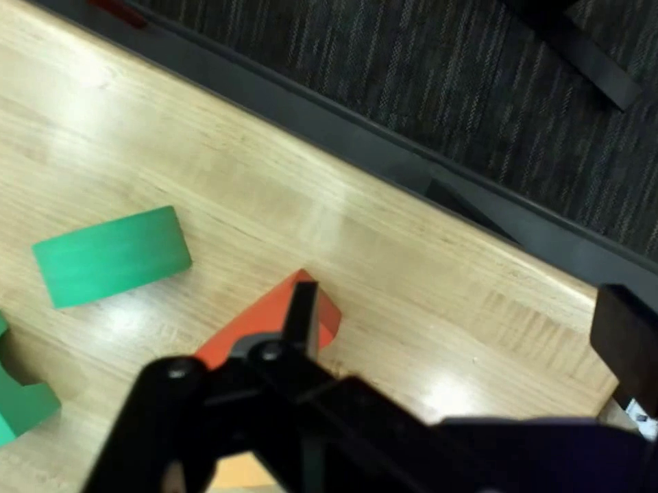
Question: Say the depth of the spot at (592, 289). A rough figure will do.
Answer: about 0.27 m

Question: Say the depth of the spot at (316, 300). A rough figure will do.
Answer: about 0.14 m

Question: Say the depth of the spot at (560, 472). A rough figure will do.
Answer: about 0.08 m

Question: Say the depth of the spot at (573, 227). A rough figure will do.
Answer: about 1.22 m

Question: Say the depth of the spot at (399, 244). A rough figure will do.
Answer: about 0.28 m

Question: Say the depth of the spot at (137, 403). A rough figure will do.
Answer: about 0.10 m

